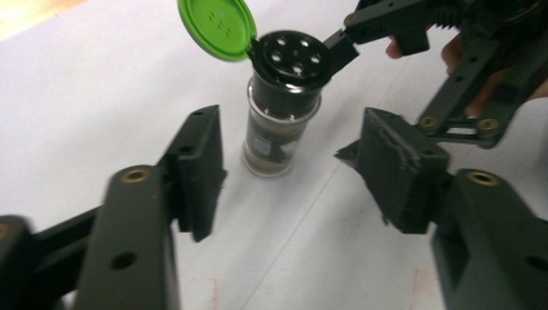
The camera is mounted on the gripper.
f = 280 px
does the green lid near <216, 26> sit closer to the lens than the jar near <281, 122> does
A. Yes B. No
A. Yes
